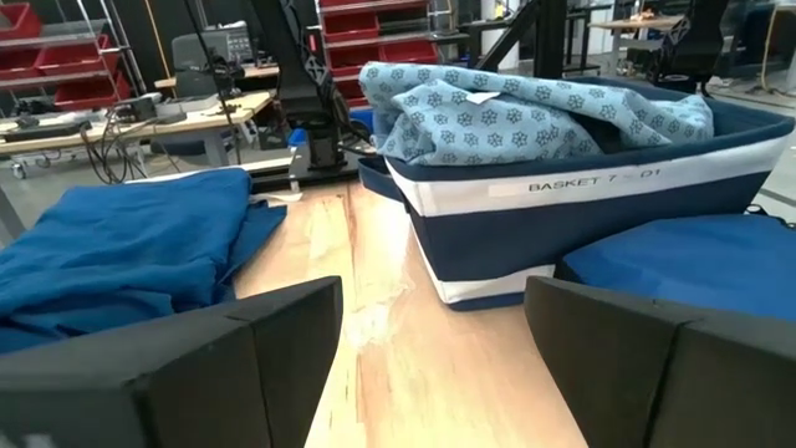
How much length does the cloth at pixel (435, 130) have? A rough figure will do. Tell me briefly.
About 210 millimeters, I think.
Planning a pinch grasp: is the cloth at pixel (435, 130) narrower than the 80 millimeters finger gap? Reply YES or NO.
YES
